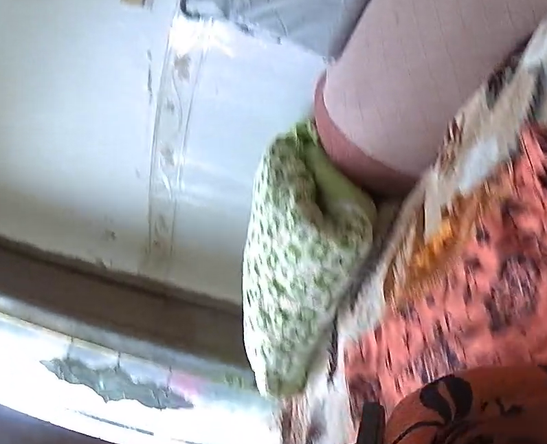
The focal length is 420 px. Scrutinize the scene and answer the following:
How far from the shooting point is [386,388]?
489 millimetres

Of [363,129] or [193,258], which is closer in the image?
[363,129]

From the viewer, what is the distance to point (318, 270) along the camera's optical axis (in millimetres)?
741

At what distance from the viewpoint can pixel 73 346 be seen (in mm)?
1311

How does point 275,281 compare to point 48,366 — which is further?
point 48,366

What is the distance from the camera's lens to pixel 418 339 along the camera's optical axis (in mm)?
455

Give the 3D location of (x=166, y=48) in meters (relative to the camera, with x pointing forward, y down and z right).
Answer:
(0.981, -0.436, -0.288)

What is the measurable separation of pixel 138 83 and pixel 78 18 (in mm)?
268

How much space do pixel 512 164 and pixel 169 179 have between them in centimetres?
106.3

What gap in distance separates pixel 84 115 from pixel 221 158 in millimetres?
463

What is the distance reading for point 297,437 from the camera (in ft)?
2.79

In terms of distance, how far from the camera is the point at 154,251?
5.049 ft

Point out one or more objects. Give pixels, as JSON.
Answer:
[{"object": "window", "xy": [61, 359]}]

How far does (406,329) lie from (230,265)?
1072 mm

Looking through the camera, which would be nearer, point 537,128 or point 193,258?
point 537,128

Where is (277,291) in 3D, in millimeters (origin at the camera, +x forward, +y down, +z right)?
(819, 135, 8)

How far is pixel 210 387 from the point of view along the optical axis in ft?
4.38

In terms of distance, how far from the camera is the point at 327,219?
2.497 feet
